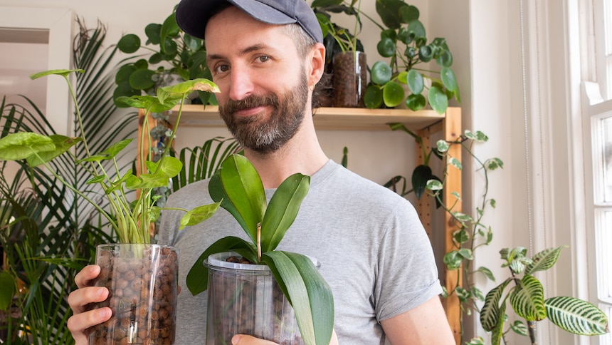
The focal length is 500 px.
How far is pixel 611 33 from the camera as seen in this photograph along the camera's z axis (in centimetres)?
133

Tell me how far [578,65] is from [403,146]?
0.77m

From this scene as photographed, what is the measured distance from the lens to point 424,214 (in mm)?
1923

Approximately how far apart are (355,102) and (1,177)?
1.31 m

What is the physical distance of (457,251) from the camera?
62.1 inches

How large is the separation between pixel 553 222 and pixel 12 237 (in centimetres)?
212

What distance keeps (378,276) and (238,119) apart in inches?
14.7

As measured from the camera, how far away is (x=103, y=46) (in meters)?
2.02

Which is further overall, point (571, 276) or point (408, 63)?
point (408, 63)

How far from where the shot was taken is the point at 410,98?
5.50 ft

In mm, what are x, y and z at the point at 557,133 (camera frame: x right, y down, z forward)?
(716, -110, 1435)

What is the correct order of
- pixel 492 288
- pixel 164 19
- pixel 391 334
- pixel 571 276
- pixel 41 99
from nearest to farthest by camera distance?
pixel 391 334 → pixel 571 276 → pixel 492 288 → pixel 164 19 → pixel 41 99

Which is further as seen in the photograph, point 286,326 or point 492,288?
point 492,288

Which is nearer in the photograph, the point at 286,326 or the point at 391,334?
the point at 286,326

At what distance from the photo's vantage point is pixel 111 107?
79.4 inches

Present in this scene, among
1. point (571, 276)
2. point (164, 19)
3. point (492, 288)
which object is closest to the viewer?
point (571, 276)

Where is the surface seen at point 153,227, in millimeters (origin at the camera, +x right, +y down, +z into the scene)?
(-488, 174, 1612)

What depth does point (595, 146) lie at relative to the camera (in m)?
1.32

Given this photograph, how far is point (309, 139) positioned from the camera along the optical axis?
40.3 inches

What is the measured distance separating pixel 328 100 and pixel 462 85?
1.57ft

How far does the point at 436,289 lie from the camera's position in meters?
0.88

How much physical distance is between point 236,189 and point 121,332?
0.73 ft

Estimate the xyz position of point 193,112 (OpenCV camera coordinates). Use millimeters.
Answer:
(-371, -198, 1659)
